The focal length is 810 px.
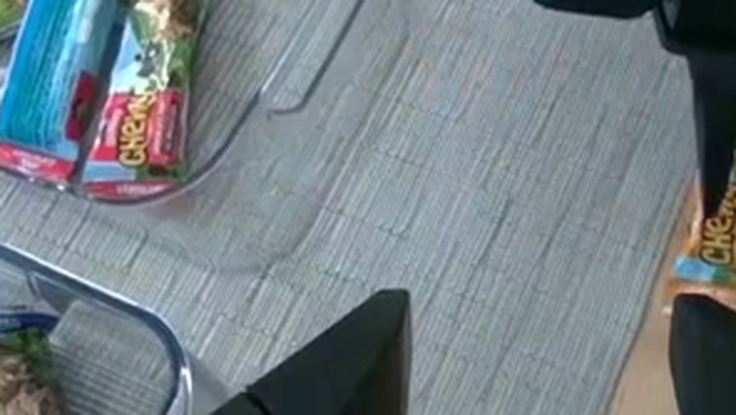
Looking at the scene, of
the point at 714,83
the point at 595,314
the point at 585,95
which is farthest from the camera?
the point at 585,95

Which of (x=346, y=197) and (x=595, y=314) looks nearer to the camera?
(x=595, y=314)

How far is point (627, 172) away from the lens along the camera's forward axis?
32.1cm

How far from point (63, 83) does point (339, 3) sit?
0.399ft

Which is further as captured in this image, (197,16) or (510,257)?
(197,16)

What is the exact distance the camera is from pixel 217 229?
342 millimetres

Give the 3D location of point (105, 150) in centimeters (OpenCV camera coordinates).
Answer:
(-10.4, -2.3, 34.2)

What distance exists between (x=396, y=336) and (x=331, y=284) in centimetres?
23.4

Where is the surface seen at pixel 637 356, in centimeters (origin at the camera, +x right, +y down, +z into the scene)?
(10.2, 5.7, 29.4)

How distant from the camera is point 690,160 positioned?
1.048 ft

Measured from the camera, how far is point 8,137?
1.147 ft

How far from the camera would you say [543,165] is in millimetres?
329

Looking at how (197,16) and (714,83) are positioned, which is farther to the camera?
(197,16)

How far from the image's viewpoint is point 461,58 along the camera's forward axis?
35.4cm

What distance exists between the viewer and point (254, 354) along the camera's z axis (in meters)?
0.320

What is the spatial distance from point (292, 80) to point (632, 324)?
17.9 centimetres

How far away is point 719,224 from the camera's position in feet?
0.959

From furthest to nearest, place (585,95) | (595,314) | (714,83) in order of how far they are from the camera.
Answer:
(585,95) > (595,314) > (714,83)

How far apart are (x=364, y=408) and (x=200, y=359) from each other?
0.254 metres

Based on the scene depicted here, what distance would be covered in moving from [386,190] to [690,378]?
0.805ft

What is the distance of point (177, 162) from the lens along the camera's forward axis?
0.340 metres

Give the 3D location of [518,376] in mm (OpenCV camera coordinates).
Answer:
(57, 64, 299)
